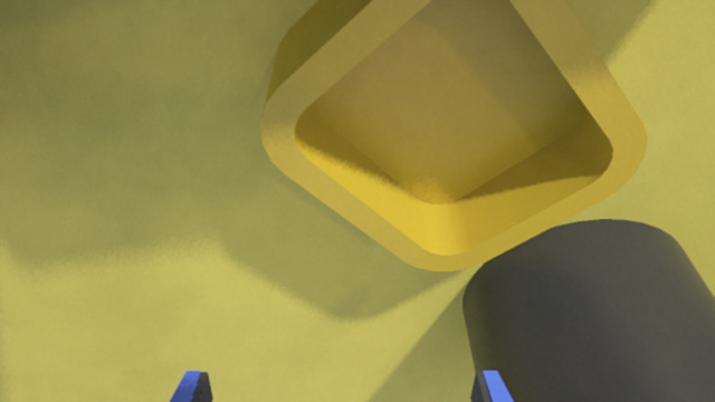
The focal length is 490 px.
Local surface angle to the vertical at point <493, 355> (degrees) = 0°
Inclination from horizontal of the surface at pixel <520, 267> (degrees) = 90°
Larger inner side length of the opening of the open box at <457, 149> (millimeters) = 62 mm
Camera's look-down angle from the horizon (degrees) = 47°
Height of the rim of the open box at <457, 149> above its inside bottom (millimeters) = 20 mm
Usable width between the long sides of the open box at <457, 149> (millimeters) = 53 mm
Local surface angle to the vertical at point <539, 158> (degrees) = 1°
